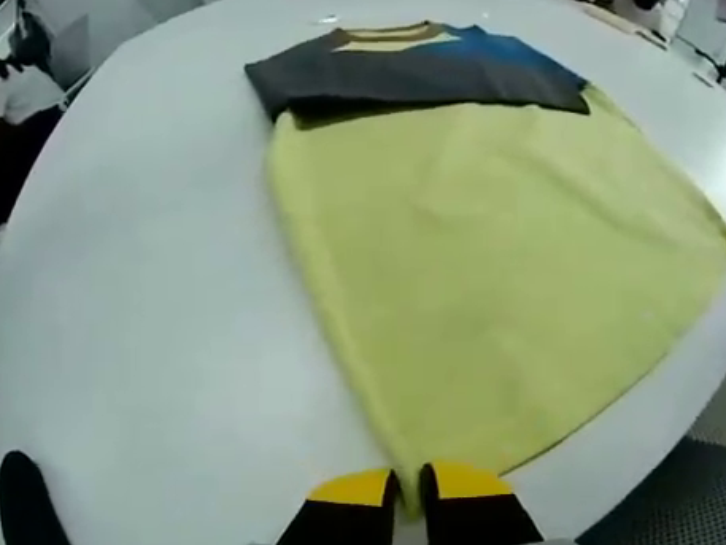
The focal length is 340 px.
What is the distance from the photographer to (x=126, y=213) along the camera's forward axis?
0.199m

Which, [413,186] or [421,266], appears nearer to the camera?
[421,266]

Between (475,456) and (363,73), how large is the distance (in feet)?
0.948

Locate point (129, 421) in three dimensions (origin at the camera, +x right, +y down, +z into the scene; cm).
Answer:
(-12.1, 6.8, 12.6)

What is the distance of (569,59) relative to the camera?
33.9cm

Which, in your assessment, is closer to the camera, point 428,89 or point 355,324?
point 355,324

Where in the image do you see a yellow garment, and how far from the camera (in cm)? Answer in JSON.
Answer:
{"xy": [493, 251], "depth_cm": 16.4}

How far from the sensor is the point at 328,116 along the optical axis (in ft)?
0.740

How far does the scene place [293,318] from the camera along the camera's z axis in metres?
0.151

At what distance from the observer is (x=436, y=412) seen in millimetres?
125

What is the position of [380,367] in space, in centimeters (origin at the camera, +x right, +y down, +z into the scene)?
(0.7, 4.0, 13.6)

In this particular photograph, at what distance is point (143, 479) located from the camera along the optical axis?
11.2 cm

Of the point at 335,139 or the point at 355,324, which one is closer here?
the point at 355,324

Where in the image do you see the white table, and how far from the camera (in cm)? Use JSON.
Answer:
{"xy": [145, 299], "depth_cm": 16.1}

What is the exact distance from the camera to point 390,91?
0.237m

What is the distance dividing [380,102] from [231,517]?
268 mm

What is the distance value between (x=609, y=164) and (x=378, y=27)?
0.325m

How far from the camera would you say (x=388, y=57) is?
0.281m

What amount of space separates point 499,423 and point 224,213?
0.597 ft
